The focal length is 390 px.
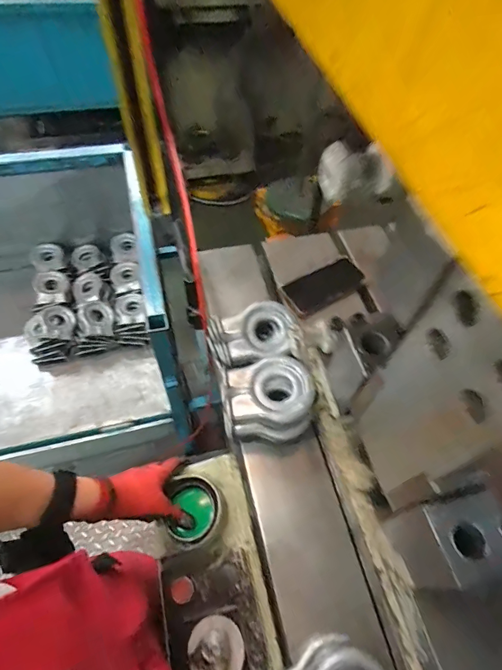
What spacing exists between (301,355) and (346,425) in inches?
5.16

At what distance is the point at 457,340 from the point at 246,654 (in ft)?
1.45

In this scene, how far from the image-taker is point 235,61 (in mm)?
1569

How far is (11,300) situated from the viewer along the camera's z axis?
1.21m

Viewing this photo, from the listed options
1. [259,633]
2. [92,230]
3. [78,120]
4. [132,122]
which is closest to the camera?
[259,633]

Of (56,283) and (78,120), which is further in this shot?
(78,120)

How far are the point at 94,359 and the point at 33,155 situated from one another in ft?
1.69

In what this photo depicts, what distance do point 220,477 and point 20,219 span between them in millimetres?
952

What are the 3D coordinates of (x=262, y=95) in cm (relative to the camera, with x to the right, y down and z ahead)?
(5.5, -109.4, 178.0)

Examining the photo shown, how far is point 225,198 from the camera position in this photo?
229.1cm

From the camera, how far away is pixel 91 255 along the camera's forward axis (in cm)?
116.4

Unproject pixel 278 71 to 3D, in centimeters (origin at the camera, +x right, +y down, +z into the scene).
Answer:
(11.8, -112.2, 165.6)

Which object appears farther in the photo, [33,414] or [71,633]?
[33,414]

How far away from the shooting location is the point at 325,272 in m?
0.73

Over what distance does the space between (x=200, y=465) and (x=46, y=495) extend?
22.2cm

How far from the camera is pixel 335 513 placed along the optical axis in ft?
1.68

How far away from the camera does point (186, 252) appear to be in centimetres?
84.5

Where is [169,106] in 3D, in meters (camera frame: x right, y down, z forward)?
(-0.381, -1.068, 1.823)

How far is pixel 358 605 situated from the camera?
1.482ft

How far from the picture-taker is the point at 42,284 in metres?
1.10

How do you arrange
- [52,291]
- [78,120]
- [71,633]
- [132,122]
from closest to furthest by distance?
[71,633] → [132,122] → [52,291] → [78,120]

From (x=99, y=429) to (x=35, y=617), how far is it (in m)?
0.84

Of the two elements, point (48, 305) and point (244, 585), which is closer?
point (244, 585)
